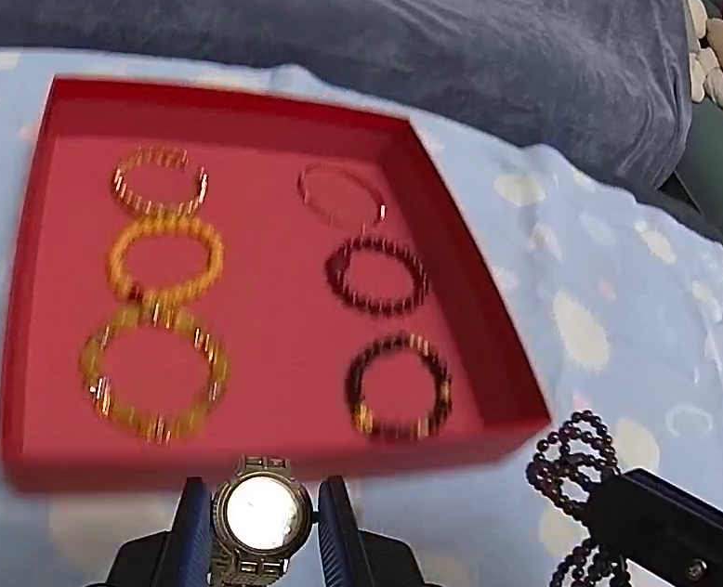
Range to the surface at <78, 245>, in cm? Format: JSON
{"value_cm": 27.8}
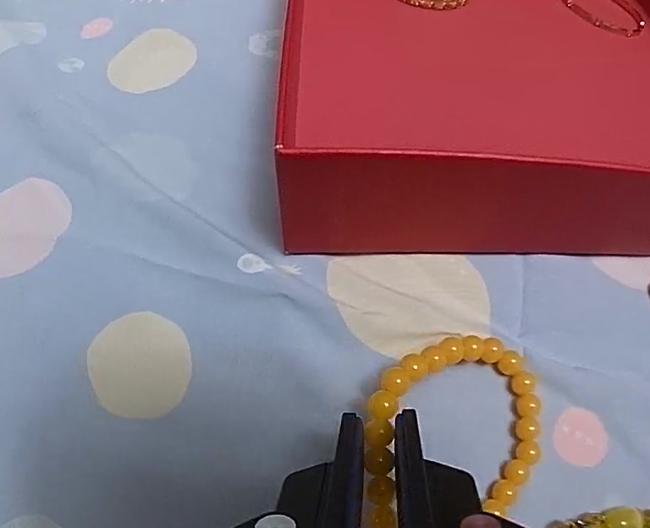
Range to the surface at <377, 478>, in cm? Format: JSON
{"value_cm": 12.7}
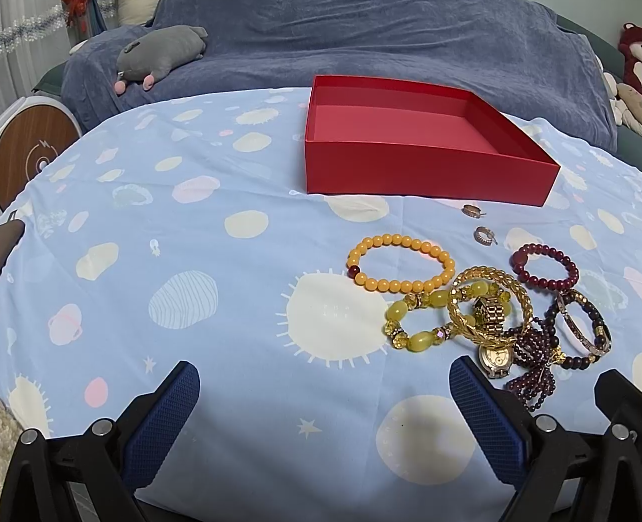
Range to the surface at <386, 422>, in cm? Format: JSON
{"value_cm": 13.0}
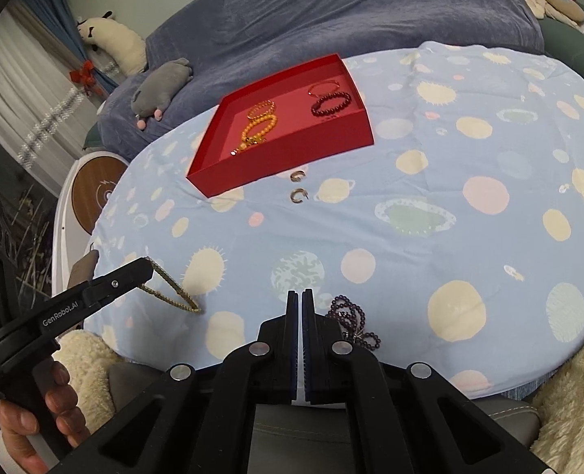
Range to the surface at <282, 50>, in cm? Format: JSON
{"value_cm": 80.4}
